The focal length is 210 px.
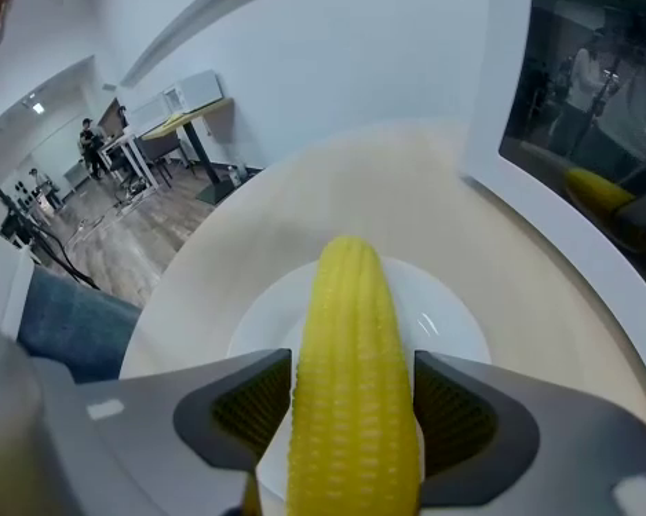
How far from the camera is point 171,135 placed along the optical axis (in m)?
1.85

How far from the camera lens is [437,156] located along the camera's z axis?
0.854ft

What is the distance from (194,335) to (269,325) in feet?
0.22

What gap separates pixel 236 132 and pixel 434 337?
1977 mm

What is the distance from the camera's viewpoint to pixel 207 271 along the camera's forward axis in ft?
0.60

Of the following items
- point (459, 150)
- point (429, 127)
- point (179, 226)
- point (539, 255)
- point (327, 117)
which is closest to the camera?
point (539, 255)

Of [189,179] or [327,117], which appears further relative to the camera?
[189,179]

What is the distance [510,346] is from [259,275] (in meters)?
0.19

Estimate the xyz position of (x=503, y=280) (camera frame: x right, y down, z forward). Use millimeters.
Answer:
(141, 19, 128)

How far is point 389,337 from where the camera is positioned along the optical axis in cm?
8.9

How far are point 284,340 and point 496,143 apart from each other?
0.25 metres

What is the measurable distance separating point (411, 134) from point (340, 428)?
1.373 ft

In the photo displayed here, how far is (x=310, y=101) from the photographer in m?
1.05

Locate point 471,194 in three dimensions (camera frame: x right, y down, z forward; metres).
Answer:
(0.168, -0.073, 0.195)

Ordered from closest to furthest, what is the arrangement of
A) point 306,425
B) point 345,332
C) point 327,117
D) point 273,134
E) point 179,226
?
point 306,425, point 345,332, point 327,117, point 273,134, point 179,226

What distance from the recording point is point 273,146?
145.9 centimetres

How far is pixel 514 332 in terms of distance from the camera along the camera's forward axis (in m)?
0.10

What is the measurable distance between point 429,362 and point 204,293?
0.571ft

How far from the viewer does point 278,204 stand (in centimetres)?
23.2

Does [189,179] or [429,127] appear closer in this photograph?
[429,127]

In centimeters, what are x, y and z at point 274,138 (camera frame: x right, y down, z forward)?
(-36.8, -86.9, 139.1)

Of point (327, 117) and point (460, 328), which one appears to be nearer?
point (460, 328)

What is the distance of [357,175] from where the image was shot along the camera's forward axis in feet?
0.81
